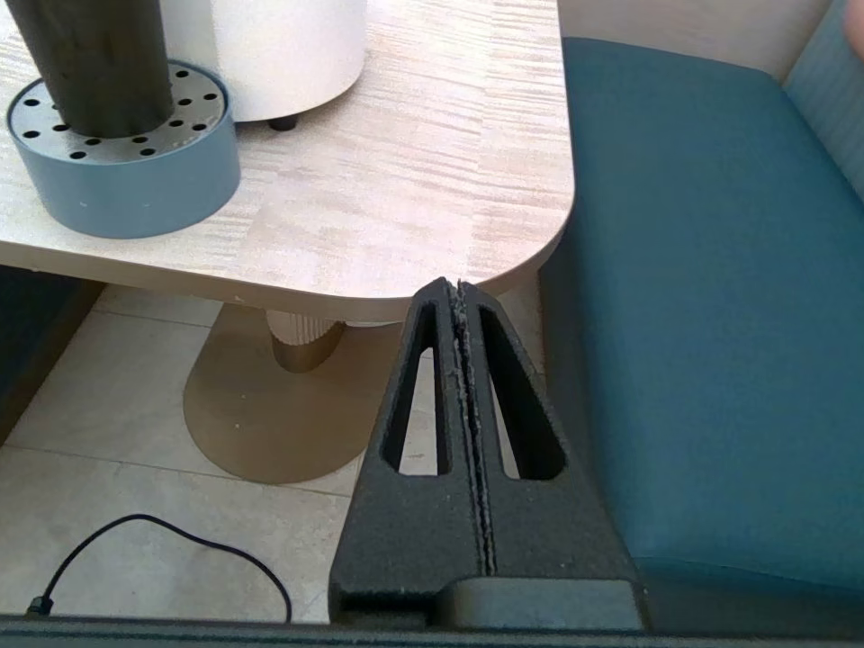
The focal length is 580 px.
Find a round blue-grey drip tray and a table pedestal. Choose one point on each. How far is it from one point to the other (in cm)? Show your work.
Round blue-grey drip tray: at (127, 187), depth ≈ 30.4 cm
Table pedestal: at (278, 421), depth ≈ 109.5 cm
Offset in the image plane ≈ 26.8 cm
Depth offset = 109.5 - 30.4 = 79.1 cm
Total distance = √(offset in the image plane² + depth offset²) = √(26.8² + 79.1²) = 83.5 cm
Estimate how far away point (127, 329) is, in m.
1.21
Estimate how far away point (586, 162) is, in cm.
97.5
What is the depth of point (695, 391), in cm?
67.5
